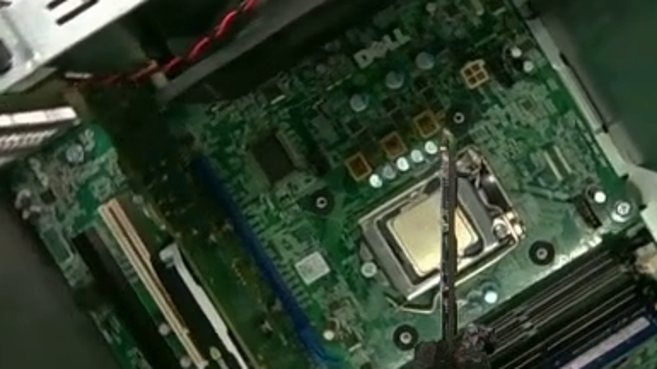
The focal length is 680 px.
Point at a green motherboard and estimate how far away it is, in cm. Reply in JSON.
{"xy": [306, 258], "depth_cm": 31.5}
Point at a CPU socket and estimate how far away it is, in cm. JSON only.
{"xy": [401, 231], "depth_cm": 31.0}
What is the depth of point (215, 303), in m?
0.243
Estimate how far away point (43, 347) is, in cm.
27.6
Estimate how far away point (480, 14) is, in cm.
31.4
